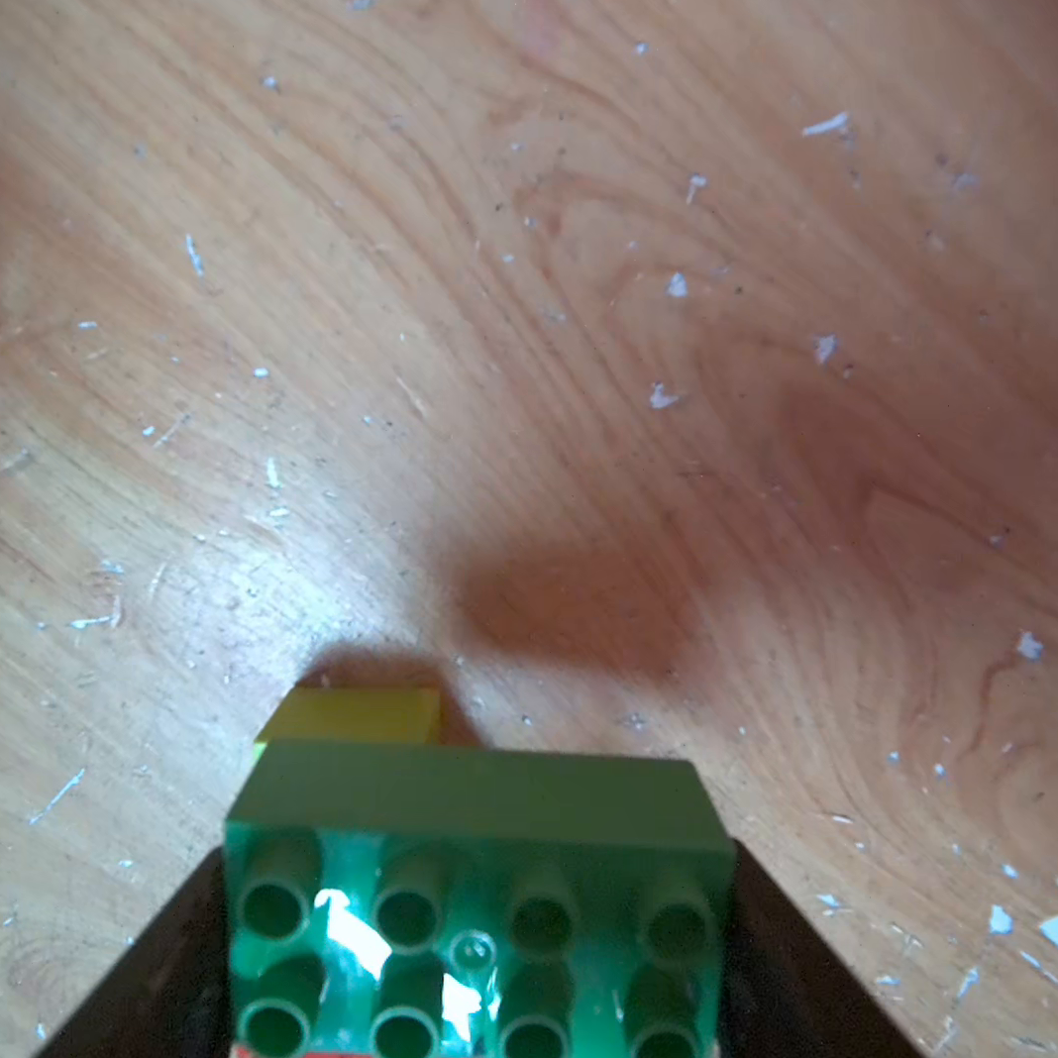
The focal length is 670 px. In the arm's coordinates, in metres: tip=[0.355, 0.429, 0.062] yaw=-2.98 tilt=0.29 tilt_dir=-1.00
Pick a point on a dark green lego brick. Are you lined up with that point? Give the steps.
Dark green lego brick: at (463, 794)
Where the gripper would land: (481, 881)
Gap right in the picture ≈ -0.002 m
Gap up in the picture ≈ 0.020 m
Picture right, in the arm's axes = (cos(yaw), sin(yaw)) = (cos(-2.98), sin(-2.98)) = (-0.987, -0.161)
Picture up, in the arm's axes = (-sin(yaw), cos(yaw)) = (0.161, -0.987)
Move = gap right * picture right + gap up * picture up = -0.002 * (-0.987, -0.161) + 0.020 * (0.161, -0.987) = (0.005, -0.019) m
Target = tip + move = (0.355, 0.429) + (0.005, -0.019) = (0.360, 0.410) m
Distance to move = sqrt(0.005^2 + (-0.019)^2) = 0.01965 m
Lined up (within 0.02 m)? 0.01965 < 0.02, so yes
